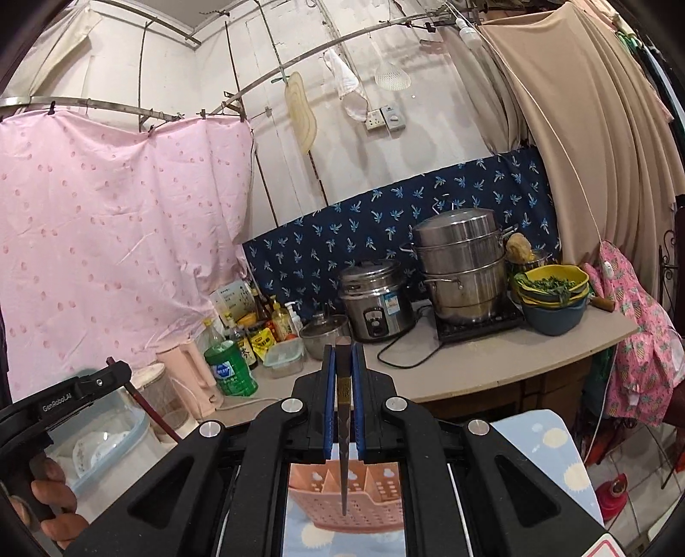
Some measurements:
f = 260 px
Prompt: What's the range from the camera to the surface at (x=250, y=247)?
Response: 1.249 metres

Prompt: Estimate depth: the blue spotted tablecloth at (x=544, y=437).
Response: 0.328 metres

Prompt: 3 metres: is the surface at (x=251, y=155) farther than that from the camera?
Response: No

